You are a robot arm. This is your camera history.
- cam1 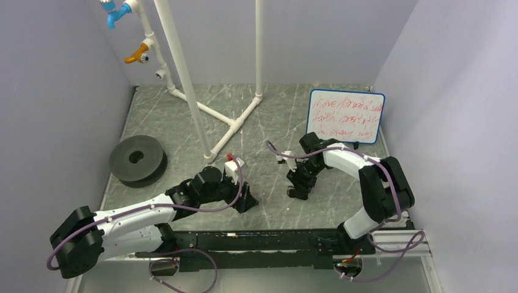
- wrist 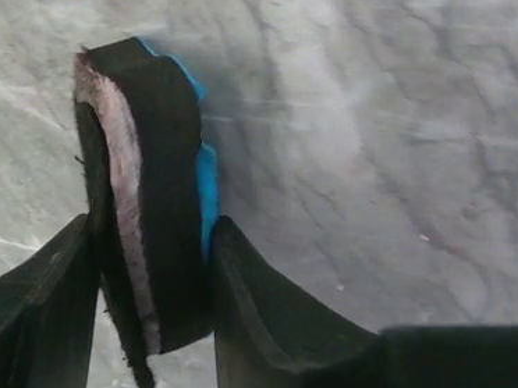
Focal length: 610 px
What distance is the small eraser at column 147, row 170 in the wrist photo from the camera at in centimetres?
Around 11.9cm.
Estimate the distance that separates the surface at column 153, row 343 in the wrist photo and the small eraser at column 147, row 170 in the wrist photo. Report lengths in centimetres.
Around 4.2cm.
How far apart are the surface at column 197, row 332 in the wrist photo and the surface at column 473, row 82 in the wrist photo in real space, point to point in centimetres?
Around 7.9cm.
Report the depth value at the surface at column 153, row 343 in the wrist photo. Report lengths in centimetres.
Around 13.6cm.
